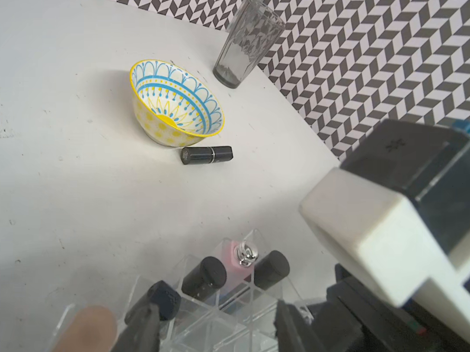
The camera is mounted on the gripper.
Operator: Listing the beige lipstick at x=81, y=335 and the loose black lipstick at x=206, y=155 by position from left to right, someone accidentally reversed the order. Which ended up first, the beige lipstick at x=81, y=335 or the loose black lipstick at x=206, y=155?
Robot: The loose black lipstick.
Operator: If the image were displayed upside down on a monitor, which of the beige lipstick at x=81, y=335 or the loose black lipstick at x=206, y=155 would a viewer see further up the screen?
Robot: The beige lipstick.
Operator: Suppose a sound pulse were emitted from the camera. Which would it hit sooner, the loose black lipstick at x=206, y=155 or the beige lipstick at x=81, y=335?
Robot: The beige lipstick.
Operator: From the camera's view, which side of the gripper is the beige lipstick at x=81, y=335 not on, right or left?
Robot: Right.
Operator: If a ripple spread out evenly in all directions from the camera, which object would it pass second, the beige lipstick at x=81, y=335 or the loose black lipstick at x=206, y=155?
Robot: The loose black lipstick.
